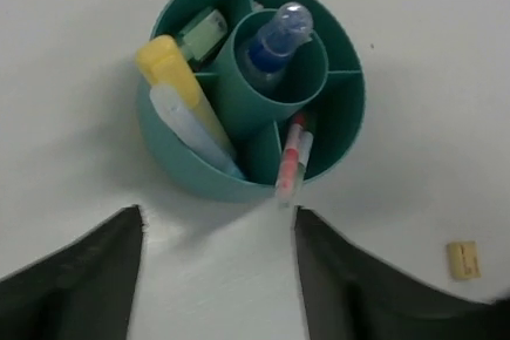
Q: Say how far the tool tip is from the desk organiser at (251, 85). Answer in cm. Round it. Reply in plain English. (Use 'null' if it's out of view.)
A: Around 14 centimeters, I'd say.
